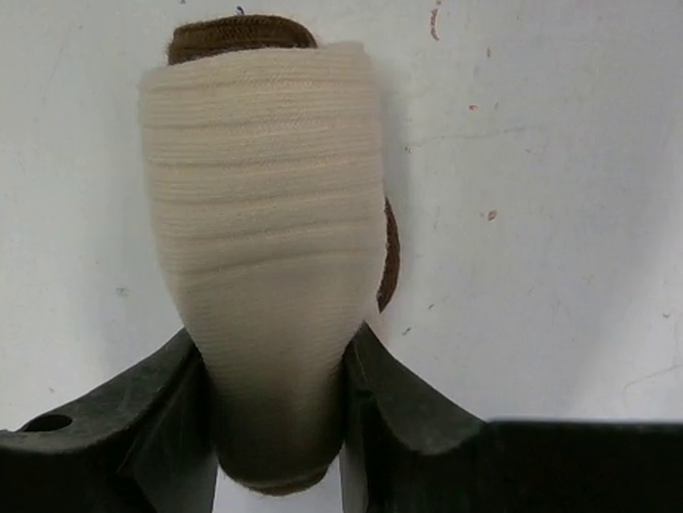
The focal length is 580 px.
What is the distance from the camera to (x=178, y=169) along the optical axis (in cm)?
9.7

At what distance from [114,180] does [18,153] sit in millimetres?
26

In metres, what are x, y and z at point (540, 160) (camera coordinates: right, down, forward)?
(0.048, -0.023, 0.144)

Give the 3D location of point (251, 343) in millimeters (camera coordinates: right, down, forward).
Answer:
(-16, 16, 105)

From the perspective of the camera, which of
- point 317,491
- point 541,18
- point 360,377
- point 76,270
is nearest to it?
point 360,377

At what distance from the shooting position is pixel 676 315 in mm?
161

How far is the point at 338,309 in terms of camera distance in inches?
4.20

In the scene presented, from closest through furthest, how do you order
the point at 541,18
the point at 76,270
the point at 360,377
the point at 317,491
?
the point at 360,377 < the point at 541,18 < the point at 76,270 < the point at 317,491

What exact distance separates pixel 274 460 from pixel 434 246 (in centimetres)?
6.9

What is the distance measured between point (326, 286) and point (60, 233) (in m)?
0.089

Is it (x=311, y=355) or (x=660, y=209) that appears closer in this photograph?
(x=311, y=355)

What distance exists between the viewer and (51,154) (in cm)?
14.3

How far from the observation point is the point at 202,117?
94 mm

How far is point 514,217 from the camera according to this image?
5.90 inches

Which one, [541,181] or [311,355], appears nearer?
[311,355]

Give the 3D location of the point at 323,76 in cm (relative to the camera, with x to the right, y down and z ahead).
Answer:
(-0.3, -3.0, 9.6)

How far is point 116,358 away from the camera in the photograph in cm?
16.9

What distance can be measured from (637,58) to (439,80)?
1.73 inches

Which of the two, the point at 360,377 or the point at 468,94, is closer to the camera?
the point at 360,377

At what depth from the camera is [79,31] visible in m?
0.131

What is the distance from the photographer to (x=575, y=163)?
14.4 centimetres

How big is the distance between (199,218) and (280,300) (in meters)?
0.020

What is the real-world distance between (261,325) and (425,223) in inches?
2.47
